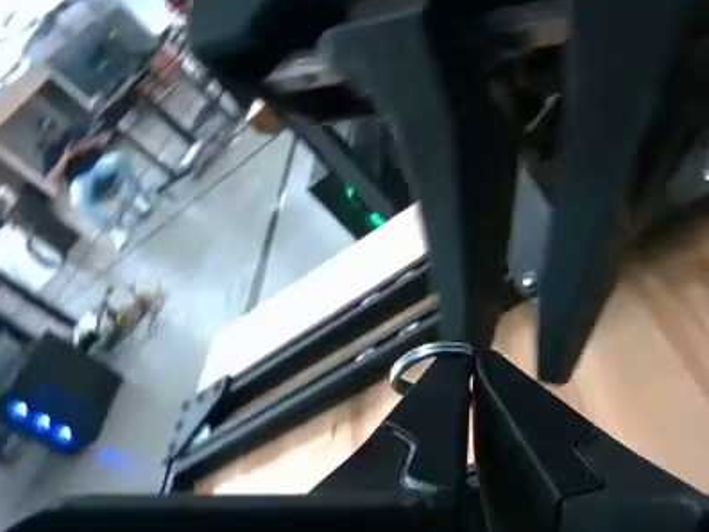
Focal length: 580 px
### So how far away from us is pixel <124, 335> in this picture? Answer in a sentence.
I'd estimate 3.83 m.

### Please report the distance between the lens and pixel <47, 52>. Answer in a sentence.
Pixel <47, 52> sits about 4.66 m away.

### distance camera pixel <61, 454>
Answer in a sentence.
Pixel <61, 454> sits about 3.17 m away.

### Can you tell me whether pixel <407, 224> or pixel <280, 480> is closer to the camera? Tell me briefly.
Looks like pixel <280, 480>.

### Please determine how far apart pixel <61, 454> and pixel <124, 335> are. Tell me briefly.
roughly 0.86 m

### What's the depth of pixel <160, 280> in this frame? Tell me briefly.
Estimated at 4.14 m.

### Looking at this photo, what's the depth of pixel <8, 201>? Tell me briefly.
Looks like 4.64 m.

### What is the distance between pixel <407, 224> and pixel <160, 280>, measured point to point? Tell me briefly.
Approximately 3.90 m.

